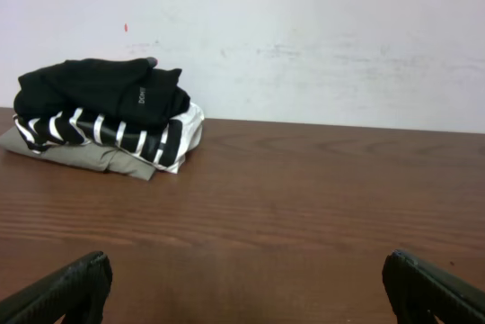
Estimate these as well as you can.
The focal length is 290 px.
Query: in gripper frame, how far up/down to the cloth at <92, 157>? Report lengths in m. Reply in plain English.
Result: Go 0.096m down.
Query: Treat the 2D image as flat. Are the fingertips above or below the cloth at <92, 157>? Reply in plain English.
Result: The fingertips appear below the cloth at <92, 157> in the 2D image.
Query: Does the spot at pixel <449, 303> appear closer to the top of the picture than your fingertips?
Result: No.
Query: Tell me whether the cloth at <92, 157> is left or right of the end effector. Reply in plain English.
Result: Left, that's it.
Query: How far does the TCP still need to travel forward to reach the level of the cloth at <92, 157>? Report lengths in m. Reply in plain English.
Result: 0.289m ahead.
